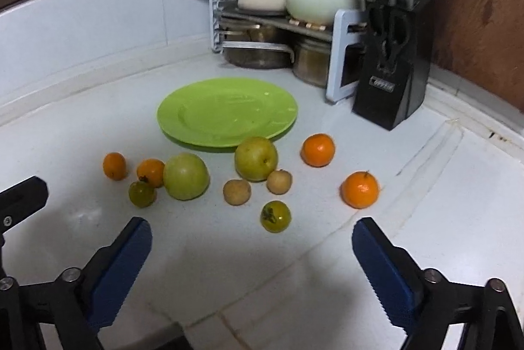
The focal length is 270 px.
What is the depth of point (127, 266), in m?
0.08
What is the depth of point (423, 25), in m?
0.31
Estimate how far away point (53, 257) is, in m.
0.20
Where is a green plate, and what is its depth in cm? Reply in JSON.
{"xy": [215, 112], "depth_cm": 42.7}
